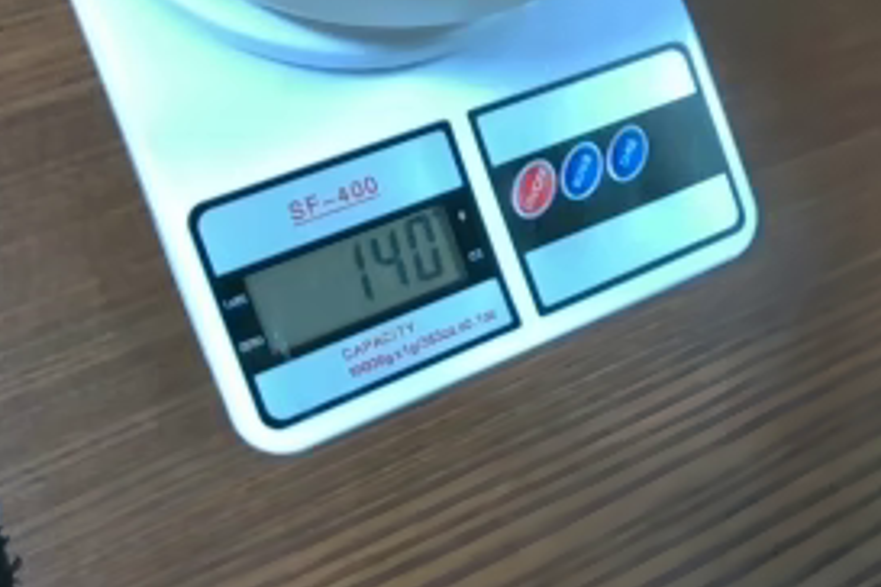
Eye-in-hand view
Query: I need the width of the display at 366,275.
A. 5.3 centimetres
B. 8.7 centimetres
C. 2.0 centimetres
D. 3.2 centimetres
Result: C.
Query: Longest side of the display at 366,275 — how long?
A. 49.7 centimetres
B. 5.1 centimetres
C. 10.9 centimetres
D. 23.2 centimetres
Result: B.
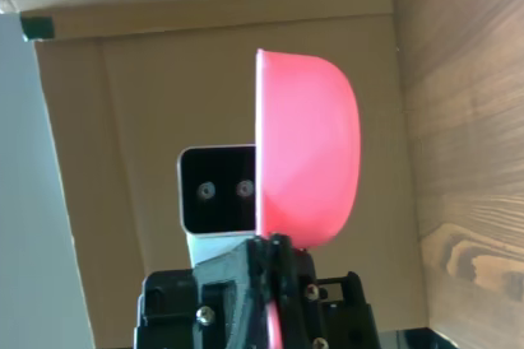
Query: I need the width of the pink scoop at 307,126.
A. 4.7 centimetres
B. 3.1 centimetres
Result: B.
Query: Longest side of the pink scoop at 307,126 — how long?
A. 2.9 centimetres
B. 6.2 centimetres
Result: B.
